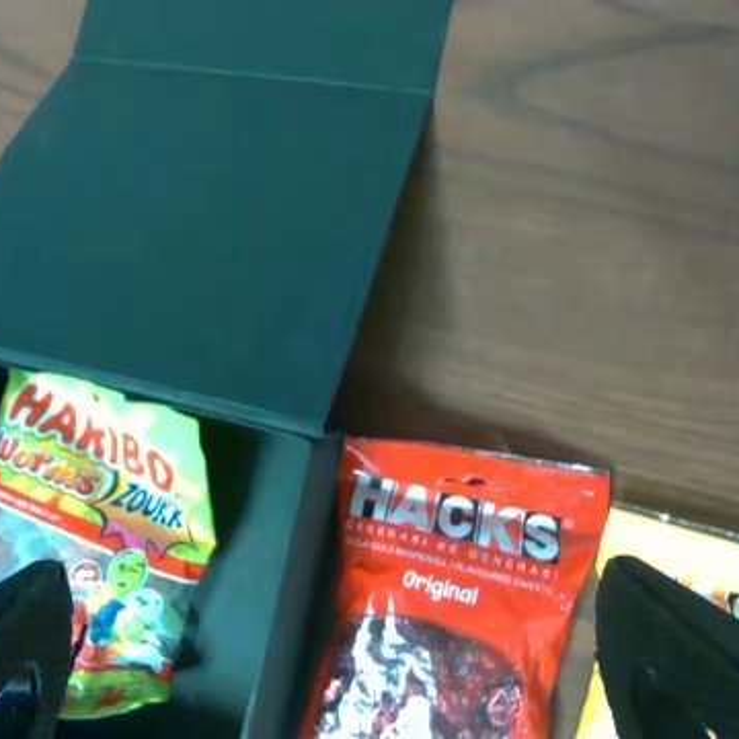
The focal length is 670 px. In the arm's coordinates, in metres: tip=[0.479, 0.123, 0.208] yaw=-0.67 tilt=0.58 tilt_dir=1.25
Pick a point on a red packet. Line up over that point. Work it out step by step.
Red packet: at (469, 524)
Where the gripper would land: (428, 501)
Error right in the picture ≈ 0.017 m
Error up in the picture ≈ -0.009 m
Picture right, in the arm's axes = (cos(yaw), sin(yaw)) = (cos(-0.67), sin(-0.67)) = (0.784, -0.621)
Picture up, in the arm's axes = (-sin(yaw), cos(yaw)) = (0.621, 0.784)
Move = error right × picture right + error up × picture up = 0.017 × (0.784, -0.621) + (-0.009) × (0.621, 0.784) = (0.008, -0.018) m
Target = tip + move = (0.479, 0.123) + (0.008, -0.018) = (0.487, 0.105) m
Distance to move = √(0.008² + (-0.018)²) = 0.01970 m
Already lined up (within 0.02 m)? 0.01970 < 0.02, so yes
